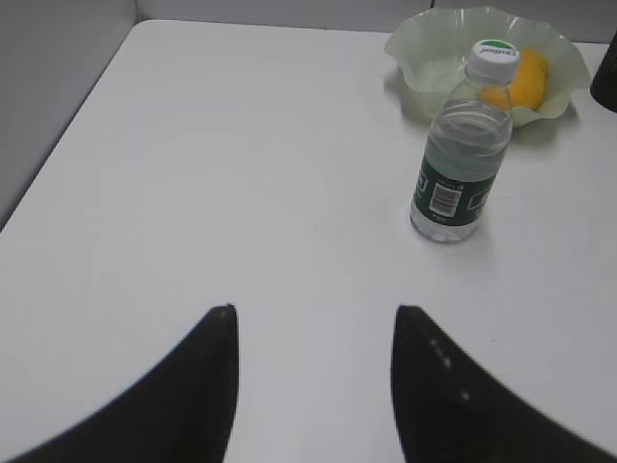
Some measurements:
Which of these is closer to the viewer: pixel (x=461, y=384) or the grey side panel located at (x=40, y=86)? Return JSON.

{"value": "pixel (x=461, y=384)"}

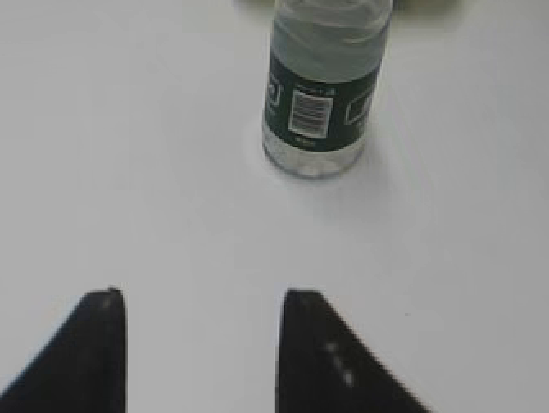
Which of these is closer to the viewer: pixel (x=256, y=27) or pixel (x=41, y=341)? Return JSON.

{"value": "pixel (x=41, y=341)"}

